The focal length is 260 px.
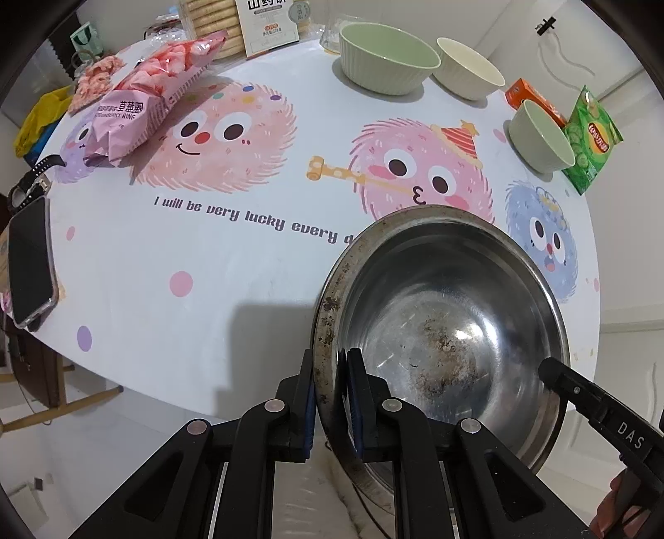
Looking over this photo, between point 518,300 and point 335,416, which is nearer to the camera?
point 335,416

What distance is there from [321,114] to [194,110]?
5.40 inches

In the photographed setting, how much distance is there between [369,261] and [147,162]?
235 mm

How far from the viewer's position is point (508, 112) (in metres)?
0.272

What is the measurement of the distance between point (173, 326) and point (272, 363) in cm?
8.3

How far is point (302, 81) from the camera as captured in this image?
214mm

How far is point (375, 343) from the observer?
0.491ft

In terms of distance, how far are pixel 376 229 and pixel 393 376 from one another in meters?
0.088

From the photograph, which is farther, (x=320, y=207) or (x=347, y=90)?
(x=347, y=90)

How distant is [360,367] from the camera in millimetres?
100

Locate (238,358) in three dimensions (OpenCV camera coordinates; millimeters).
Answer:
(-69, 49, 174)

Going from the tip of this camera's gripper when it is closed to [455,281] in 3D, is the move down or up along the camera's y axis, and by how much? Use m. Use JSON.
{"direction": "up", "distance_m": 0.041}

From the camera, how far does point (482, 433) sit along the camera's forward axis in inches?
2.38

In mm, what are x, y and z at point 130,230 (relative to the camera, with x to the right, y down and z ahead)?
(-179, -54, 169)

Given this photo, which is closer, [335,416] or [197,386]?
[335,416]

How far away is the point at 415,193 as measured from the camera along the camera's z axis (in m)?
0.213

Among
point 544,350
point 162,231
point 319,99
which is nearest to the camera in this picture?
point 544,350

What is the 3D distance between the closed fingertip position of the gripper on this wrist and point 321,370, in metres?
0.033

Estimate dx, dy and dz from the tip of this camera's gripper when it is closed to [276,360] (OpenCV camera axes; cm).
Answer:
(-4.1, 1.5, 4.8)

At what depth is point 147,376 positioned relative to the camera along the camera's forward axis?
6.26 inches

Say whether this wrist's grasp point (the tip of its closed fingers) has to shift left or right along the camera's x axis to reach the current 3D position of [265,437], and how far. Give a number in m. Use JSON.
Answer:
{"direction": "left", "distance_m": 0.019}

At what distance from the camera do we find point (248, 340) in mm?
177

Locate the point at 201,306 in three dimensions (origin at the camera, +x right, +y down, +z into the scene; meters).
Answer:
(-0.099, 0.011, 0.174)

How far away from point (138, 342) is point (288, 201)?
17.0cm

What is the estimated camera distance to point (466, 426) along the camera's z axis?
65 mm

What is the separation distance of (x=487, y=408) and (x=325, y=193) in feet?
0.698

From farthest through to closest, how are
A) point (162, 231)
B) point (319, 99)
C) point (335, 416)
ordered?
point (319, 99), point (162, 231), point (335, 416)
